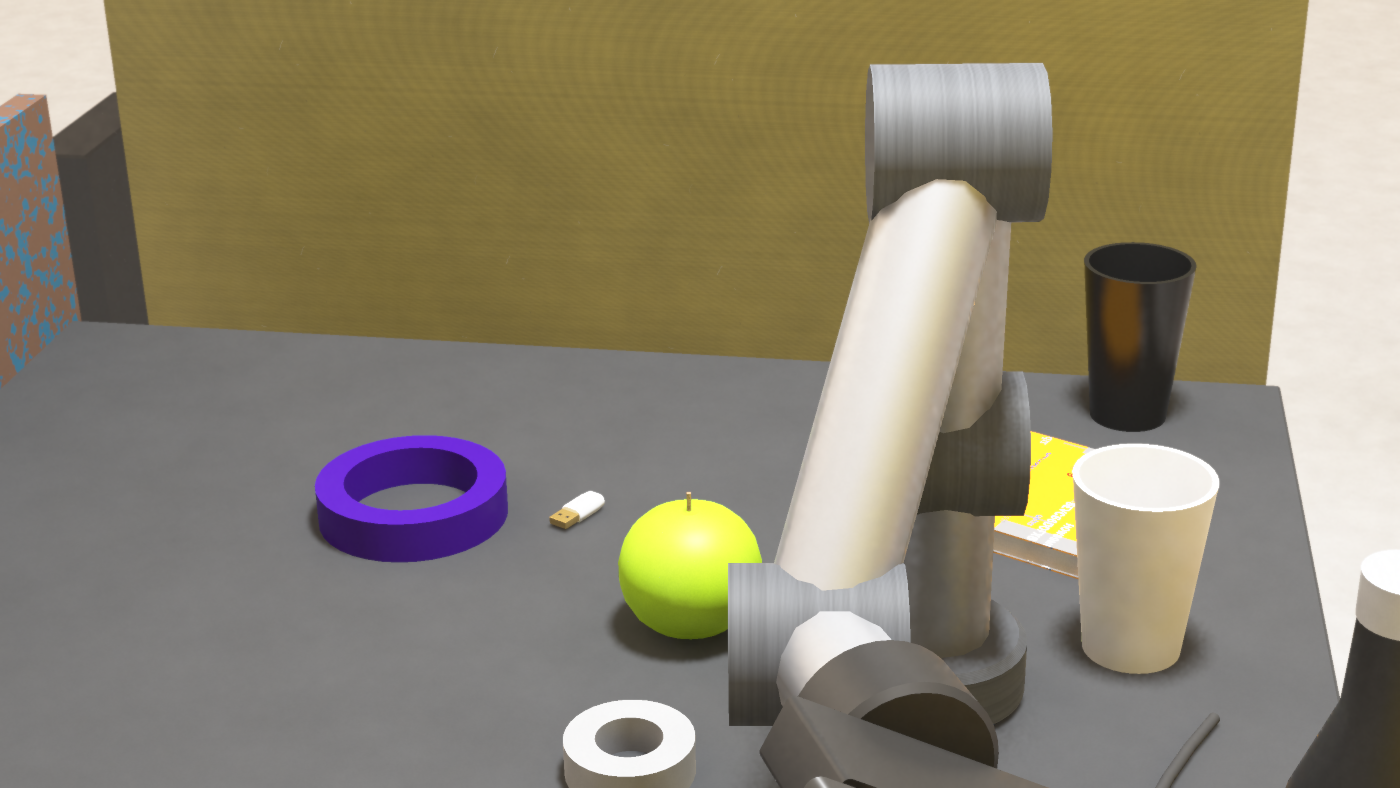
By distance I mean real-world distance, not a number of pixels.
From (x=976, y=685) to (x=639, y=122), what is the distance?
0.639m

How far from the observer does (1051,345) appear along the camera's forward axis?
153.6cm

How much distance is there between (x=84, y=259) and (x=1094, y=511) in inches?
100.77

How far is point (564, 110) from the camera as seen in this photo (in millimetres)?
1518

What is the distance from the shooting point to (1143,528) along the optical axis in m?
1.009

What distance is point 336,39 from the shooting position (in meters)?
1.523

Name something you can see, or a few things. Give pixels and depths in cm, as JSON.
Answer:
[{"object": "plug", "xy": [577, 510], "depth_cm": 119.9}]

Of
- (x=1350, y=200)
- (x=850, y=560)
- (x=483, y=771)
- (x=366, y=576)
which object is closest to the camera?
(x=850, y=560)

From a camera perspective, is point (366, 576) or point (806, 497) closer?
point (806, 497)

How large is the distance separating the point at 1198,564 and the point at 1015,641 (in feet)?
0.330

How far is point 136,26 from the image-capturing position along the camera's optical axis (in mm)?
1544

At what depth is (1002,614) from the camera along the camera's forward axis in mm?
1041

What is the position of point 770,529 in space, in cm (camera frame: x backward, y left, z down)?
(-119.3, -4.0, 7.7)

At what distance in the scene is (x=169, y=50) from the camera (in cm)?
154.8

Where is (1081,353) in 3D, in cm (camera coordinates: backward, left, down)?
(-153.4, -27.7, -2.9)

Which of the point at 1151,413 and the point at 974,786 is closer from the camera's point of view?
the point at 974,786

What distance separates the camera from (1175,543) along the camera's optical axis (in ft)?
3.329

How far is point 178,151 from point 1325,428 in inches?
78.98
